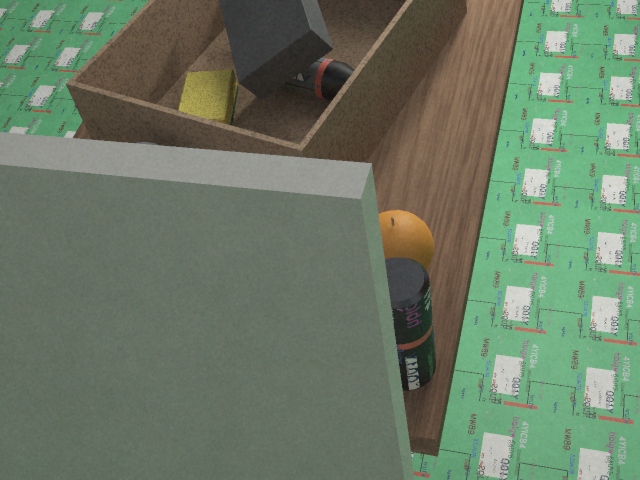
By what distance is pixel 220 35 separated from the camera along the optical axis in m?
1.185

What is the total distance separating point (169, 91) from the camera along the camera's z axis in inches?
44.22

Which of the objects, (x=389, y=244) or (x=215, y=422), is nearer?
(x=215, y=422)

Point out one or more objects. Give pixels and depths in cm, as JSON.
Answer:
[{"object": "sponge", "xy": [210, 95], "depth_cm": 105.7}]

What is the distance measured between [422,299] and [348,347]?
0.903 feet

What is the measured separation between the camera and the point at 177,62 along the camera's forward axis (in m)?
1.124

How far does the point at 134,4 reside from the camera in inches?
100.71

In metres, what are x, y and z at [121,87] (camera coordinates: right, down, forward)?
(-0.233, -0.179, 1.043)

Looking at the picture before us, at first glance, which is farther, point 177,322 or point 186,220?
point 177,322

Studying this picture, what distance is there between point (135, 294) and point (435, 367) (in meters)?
0.413

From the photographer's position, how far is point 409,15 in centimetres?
98.3

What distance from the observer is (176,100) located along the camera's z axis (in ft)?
3.640

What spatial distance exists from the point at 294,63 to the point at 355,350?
2.041 feet

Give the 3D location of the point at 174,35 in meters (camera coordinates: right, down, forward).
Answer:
(-0.181, -0.254, 1.103)

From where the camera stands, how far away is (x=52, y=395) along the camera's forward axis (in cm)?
58.0

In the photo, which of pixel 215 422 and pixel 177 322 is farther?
pixel 215 422

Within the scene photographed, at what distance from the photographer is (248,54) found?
101.8 cm

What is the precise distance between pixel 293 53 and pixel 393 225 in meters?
0.267
